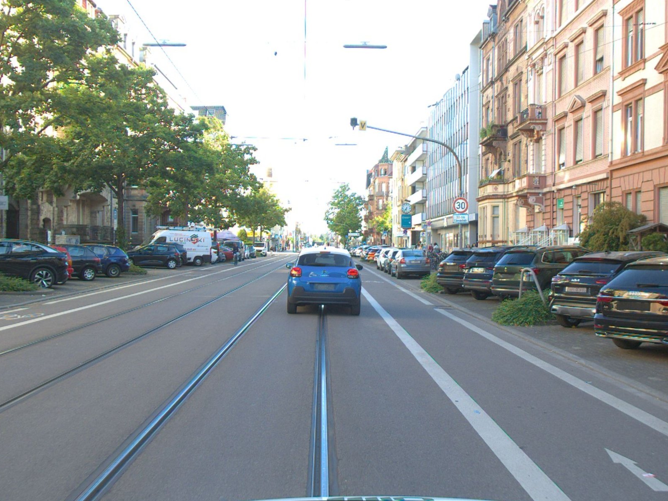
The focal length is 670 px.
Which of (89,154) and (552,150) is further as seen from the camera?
(552,150)

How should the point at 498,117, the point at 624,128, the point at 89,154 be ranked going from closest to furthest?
the point at 624,128 < the point at 89,154 < the point at 498,117

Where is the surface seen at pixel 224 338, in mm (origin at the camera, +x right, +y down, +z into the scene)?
(-1825, 1396, 11283)

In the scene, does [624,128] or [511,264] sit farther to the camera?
[624,128]

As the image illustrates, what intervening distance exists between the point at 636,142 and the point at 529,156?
45.2ft

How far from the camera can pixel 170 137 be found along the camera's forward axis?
33058 millimetres

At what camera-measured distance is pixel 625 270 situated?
1040cm

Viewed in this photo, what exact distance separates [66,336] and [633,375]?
8.87 metres

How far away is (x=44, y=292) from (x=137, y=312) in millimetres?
7902

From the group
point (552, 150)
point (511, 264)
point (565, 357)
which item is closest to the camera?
point (565, 357)

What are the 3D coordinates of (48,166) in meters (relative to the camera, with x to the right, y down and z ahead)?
(-13.86, -3.88, 32.96)

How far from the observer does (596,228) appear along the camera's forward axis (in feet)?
85.1

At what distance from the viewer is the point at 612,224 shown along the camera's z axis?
26319 millimetres

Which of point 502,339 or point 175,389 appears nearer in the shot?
point 175,389

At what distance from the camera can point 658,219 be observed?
25.7 metres

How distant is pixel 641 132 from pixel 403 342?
67.9 ft

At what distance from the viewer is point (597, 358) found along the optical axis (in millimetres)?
10048

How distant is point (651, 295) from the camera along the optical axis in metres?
9.62

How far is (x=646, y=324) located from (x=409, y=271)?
24553 millimetres

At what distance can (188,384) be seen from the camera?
24.7 ft

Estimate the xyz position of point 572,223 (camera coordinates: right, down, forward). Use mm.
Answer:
(12217, -1291, 34291)

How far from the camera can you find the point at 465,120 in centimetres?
6027

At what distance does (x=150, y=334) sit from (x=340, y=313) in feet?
17.1
